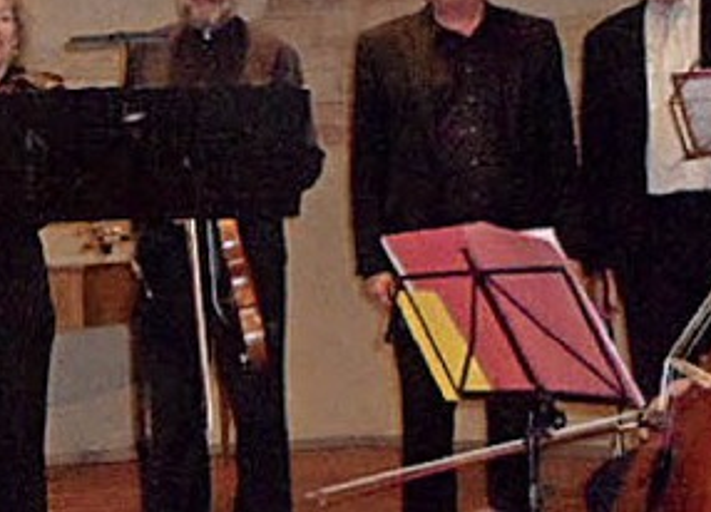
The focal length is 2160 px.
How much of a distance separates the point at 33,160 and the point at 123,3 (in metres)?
4.34

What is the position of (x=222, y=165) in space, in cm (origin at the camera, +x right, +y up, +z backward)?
(-29, 20, -465)

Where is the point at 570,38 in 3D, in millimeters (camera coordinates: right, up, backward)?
(847, 857, -8585)

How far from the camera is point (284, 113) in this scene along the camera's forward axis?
4.69 m

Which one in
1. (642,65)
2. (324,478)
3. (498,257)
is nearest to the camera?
(498,257)

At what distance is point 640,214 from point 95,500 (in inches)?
121

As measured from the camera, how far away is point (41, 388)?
18.1 ft

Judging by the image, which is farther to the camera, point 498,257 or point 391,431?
point 391,431

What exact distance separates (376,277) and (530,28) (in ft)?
2.53

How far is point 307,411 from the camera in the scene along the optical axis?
9.07 metres

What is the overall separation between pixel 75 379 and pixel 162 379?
3332mm

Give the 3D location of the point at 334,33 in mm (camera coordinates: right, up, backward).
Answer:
(-88, 913, -8910)

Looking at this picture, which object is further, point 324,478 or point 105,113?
point 324,478

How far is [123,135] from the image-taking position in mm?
4565

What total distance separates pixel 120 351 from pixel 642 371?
13.0ft

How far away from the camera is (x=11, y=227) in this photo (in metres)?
4.92

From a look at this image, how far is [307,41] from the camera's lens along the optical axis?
888cm

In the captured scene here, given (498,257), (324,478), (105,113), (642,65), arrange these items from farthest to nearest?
(324,478) > (642,65) > (105,113) > (498,257)

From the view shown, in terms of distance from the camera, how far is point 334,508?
743 centimetres

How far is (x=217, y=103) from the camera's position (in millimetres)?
4629

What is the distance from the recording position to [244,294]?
202 inches

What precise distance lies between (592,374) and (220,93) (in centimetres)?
138

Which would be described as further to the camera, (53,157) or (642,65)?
(642,65)
